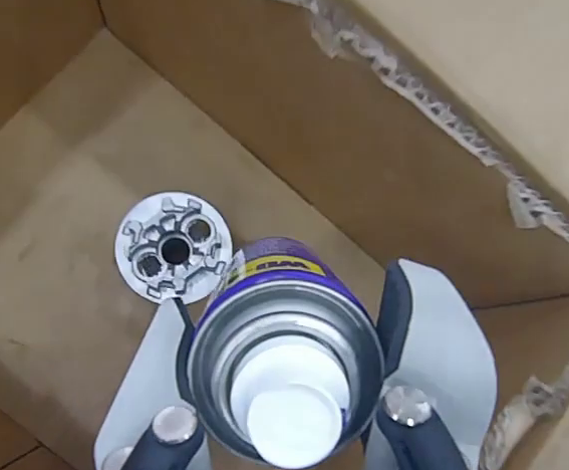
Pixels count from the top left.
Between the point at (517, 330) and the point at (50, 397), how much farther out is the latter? 5.7 centimetres.
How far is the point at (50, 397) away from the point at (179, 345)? 21.5 centimetres.
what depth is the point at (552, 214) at 17.9 centimetres.
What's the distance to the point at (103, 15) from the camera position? 31.0 centimetres.
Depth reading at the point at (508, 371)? 20.0 centimetres.
